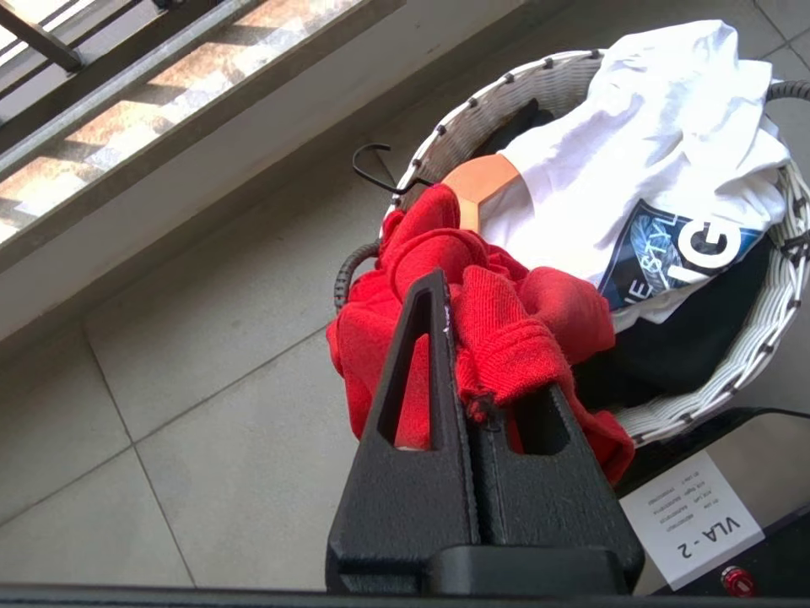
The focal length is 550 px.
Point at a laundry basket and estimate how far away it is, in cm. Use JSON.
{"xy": [551, 81], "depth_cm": 51.7}
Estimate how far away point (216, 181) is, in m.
0.779
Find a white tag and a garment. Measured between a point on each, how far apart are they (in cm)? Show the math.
White tag: at (686, 512), depth ≈ 51.3 cm
Garment: at (652, 203), depth ≈ 46.4 cm
Offset across the image ≈ 28.5 cm
Depth offset = 51.3 - 46.4 = 4.9 cm
Straight-line distance = sqrt(offset across the image^2 + depth offset^2) = sqrt(28.5^2 + 4.9^2) = 28.9 cm
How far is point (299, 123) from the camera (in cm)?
75.8
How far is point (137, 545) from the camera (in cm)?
87.8
